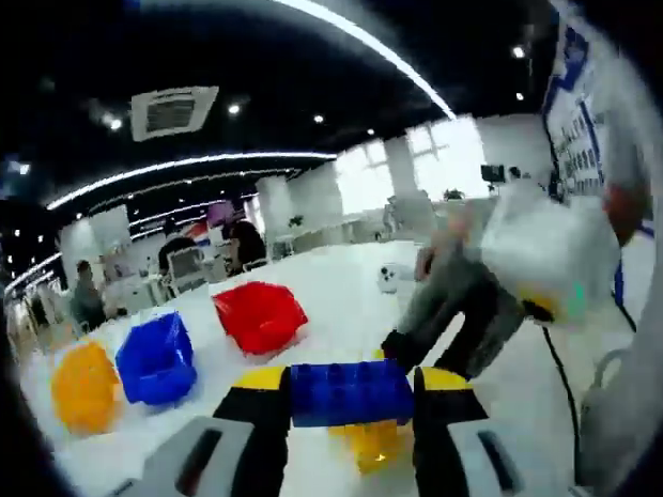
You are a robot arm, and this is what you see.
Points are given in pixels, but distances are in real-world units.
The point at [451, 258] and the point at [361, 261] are 66.0 centimetres apart.
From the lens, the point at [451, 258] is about 12.1 centimetres away.
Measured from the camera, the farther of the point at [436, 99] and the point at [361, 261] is the point at [436, 99].
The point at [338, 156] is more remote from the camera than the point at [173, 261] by 352.6 centimetres.
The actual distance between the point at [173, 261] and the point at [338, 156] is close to 473.8 centimetres.
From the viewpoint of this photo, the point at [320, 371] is 9.7 centimetres away.
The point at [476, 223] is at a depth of 11.2 centimetres.
